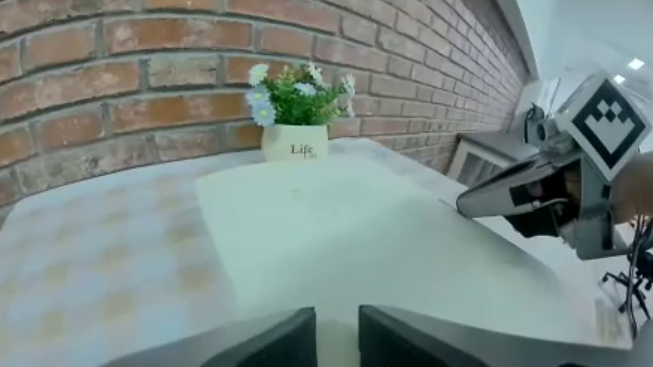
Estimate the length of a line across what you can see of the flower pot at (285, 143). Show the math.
Actual size ≈ 11.5 cm
Opposite edges: (261, 142), (327, 142)
Apparent size = 327 − 261 = 66 px
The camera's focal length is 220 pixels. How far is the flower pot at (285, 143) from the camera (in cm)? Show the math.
Distance from the camera = focal length × actual size / apparent size = 220 × 11.5 / 66 = 38.3 cm
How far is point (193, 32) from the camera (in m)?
0.259
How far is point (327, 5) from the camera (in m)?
0.361
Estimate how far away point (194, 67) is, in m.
0.290
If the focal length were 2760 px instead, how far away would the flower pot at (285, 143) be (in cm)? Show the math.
Distance from the camera = focal length × actual size / apparent size = 2760 × 11.5 / 66 = 480.9 cm
